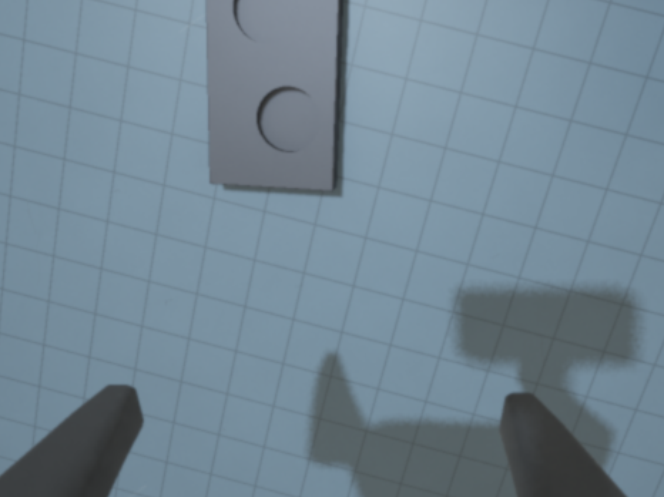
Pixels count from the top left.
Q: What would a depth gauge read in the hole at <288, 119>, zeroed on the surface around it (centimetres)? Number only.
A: 0.6
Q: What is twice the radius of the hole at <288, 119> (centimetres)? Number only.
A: 2.9
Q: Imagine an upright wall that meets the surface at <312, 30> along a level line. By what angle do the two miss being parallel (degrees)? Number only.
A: 90
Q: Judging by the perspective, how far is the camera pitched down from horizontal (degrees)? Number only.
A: 74
